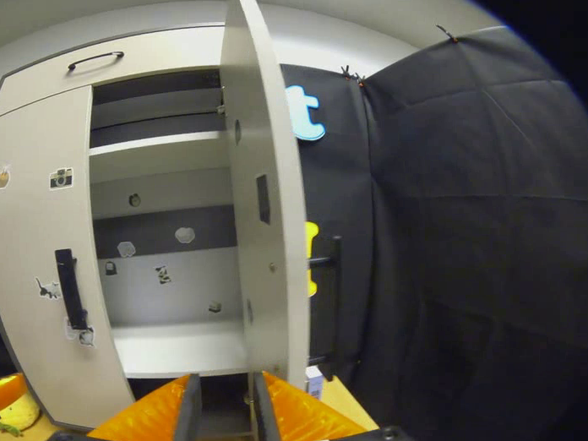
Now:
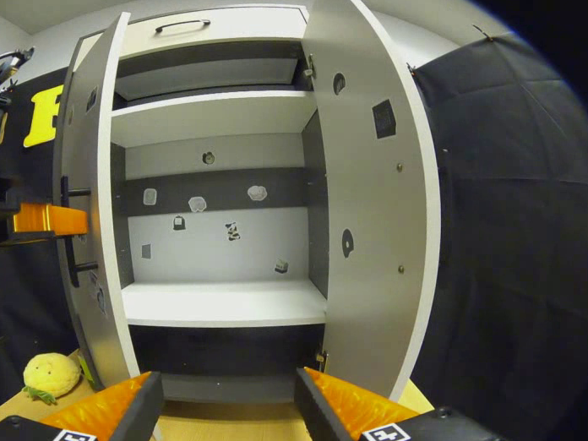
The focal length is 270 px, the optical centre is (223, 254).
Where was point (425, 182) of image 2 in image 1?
[287, 302]
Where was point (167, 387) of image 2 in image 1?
hidden
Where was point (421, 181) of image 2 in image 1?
[285, 298]
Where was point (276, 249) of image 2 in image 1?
[208, 290]
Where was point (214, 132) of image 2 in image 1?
[138, 172]
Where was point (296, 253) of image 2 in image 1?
[228, 293]
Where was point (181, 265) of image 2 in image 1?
[116, 308]
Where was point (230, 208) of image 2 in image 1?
[159, 251]
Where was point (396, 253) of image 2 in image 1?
[273, 352]
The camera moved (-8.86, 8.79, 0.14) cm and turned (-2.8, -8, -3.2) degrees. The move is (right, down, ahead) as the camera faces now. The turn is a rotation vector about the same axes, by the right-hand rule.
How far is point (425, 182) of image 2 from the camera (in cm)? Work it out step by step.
In image 1: (287, 302)
Lens distortion: too large to triangulate
Estimated depth ≈ 15.1 cm
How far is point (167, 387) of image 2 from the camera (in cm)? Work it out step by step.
In image 1: hidden, so can't triangulate
Estimated depth ≈ 53.3 cm
